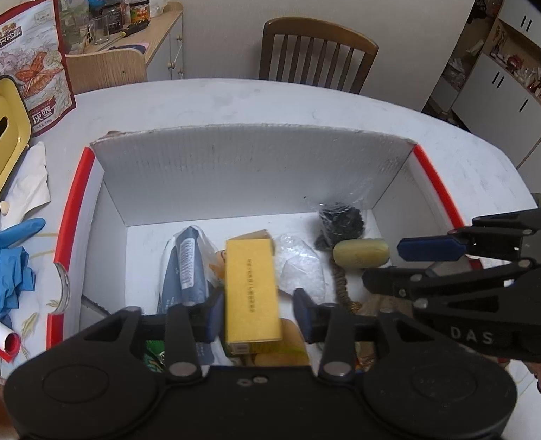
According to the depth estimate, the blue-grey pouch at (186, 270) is 15.7 cm from the camera.
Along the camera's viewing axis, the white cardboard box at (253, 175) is 21.6 cm out.
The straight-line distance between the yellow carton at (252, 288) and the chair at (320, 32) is 98.7 cm.
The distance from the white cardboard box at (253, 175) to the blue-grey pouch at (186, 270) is 9.8 cm.
